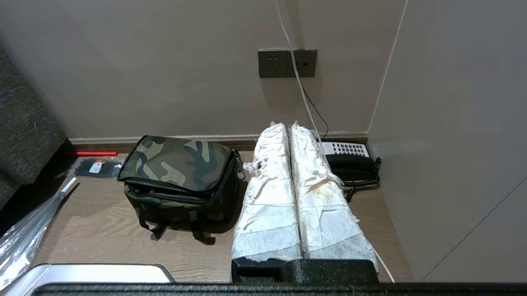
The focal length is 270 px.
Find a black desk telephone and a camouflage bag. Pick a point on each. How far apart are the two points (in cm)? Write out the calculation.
Black desk telephone: pixel (354, 167), depth ~ 90.1 cm
Camouflage bag: pixel (178, 173), depth ~ 75.6 cm
Gap in the image plane ~ 54.7 cm
Depth gap = 90.1 - 75.6 = 14.5 cm
Straight-line distance = sqrt(gap in the image plane**2 + depth gap**2) = sqrt(54.7**2 + 14.5**2) = 56.6 cm
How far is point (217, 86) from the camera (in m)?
0.86
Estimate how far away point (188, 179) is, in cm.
74.1
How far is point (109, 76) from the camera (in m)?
0.83
